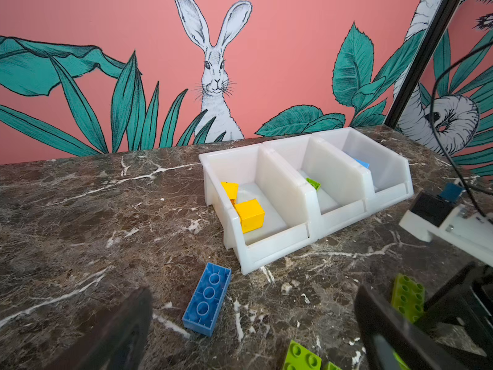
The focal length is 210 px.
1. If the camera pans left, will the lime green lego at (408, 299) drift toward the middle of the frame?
no
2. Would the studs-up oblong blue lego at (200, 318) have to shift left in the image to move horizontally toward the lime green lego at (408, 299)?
no
